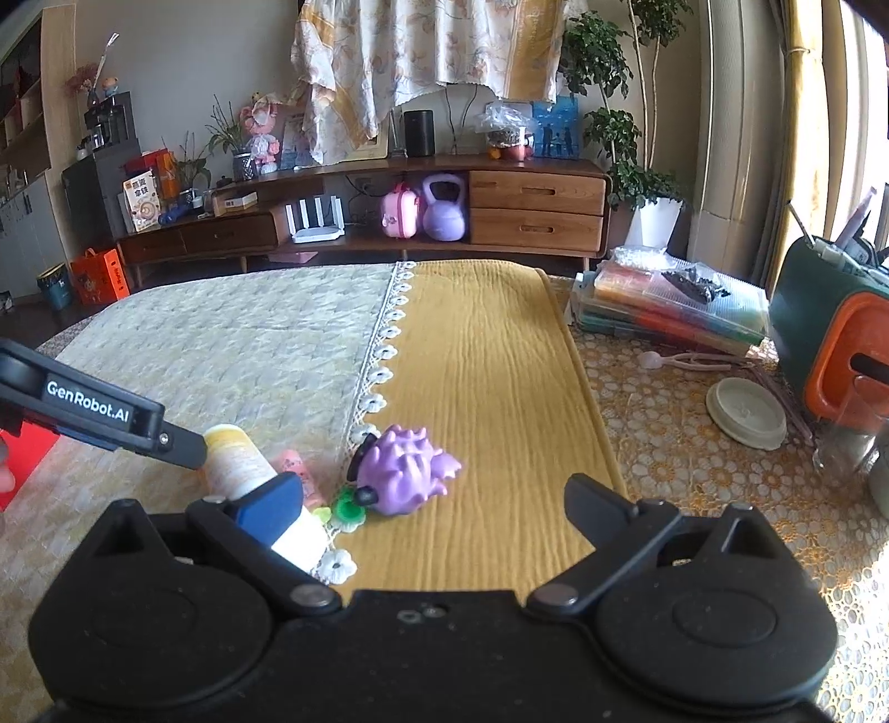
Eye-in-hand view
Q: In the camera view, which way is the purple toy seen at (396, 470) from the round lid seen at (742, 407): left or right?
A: left
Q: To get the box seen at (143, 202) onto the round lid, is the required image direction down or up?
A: down
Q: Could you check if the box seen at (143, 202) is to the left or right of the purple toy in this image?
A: left
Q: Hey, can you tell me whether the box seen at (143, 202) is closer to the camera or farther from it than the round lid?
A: farther
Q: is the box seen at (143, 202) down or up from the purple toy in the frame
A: up
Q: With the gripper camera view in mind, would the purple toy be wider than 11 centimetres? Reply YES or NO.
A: NO
